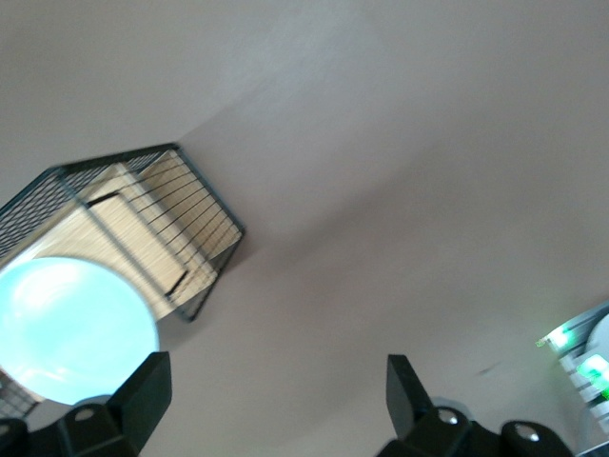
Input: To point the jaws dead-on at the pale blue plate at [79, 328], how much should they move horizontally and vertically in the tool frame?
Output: Left: 23.7 cm, down: 7.6 cm
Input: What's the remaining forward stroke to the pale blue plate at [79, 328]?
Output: Around 23.3 cm
